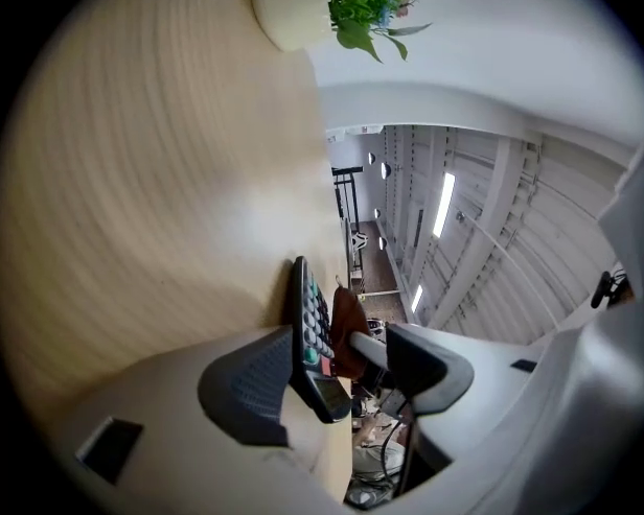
[INFO] deeper of the surface at (442, 162) and the surface at (389, 226): the surface at (389, 226)
[INFO] the surface at (361, 244) camera range: 3.56 m
[INFO] real distance the surface at (243, 148) to the surface at (442, 162): 4.04 m
[INFO] depth order the surface at (454, 145) vs the surface at (243, 148) - farther: the surface at (454, 145)
[INFO] distance from camera to the surface at (397, 251): 4.81 m
[INFO] Distance (the surface at (397, 251), the surface at (454, 145)): 3.45 m
